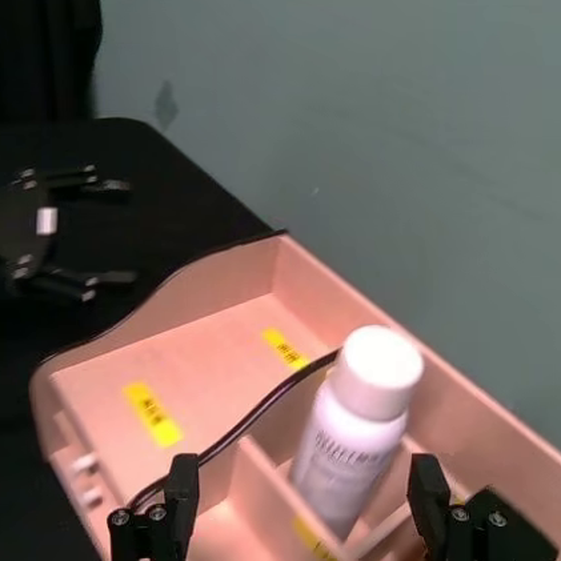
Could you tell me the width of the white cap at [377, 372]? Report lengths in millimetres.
~33 mm
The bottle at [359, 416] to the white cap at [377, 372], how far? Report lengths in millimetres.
~24 mm
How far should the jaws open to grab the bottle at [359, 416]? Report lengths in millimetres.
~40 mm
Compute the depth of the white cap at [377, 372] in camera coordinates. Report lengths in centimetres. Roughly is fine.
~21 cm
